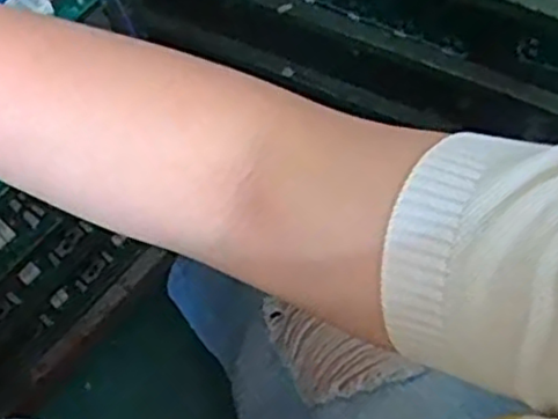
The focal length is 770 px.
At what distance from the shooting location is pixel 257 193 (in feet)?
1.04

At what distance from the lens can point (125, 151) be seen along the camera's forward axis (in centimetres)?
30.9

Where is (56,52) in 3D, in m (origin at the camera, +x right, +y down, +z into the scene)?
(-0.091, -0.064, 0.308)

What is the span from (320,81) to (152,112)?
0.61 m

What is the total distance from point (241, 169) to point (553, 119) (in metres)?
0.55

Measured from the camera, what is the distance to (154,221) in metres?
0.33

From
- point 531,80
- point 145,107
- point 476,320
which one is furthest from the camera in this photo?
point 531,80

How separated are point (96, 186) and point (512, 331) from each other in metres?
0.17

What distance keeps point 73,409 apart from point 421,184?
3.048 ft

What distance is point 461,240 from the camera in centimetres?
27.4

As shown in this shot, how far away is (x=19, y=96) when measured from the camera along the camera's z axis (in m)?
0.30

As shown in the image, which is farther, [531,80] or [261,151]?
[531,80]

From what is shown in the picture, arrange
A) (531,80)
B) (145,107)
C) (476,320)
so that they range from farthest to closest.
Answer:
(531,80) > (145,107) > (476,320)

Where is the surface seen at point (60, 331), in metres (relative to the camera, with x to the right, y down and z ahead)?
(-0.259, 0.145, 0.890)

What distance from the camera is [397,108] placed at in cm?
90.6

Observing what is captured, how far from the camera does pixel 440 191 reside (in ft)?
0.93

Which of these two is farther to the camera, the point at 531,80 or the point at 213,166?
the point at 531,80

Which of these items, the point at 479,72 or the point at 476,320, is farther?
the point at 479,72

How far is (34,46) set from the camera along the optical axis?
1.010ft

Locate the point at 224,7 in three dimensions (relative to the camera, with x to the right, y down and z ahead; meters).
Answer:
(-0.062, -0.222, 0.843)

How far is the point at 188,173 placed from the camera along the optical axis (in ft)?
1.04

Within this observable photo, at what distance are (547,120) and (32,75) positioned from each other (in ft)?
2.01
